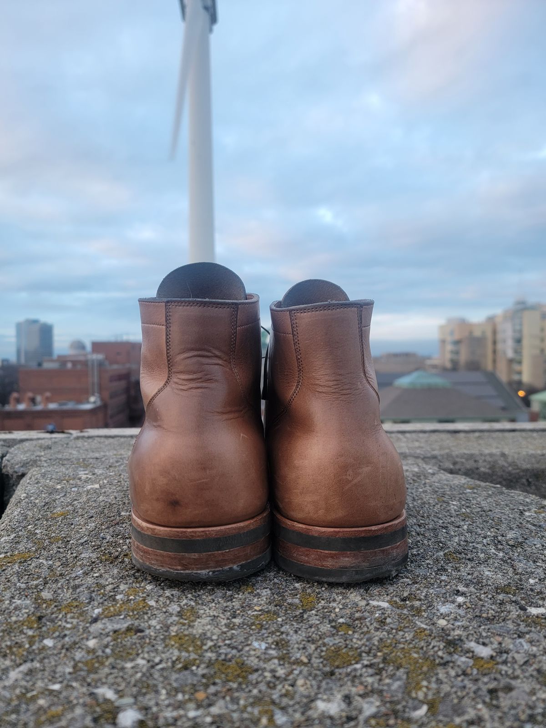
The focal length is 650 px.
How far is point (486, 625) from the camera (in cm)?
31.1
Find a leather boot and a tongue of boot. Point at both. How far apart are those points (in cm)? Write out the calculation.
Leather boot: pixel (201, 431), depth ≈ 36.7 cm
Tongue of boot: pixel (202, 283), depth ≈ 40.9 cm
Gap across the image ≈ 8.9 cm
Depth gap = 40.9 − 36.7 = 4.2 cm
Distance = √(gap across the image² + depth gap²) = √(8.9² + 4.2²) = 9.8 cm
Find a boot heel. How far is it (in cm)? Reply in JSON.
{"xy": [201, 549], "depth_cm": 35.1}
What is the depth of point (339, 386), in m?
0.38
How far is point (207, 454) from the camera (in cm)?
36.1
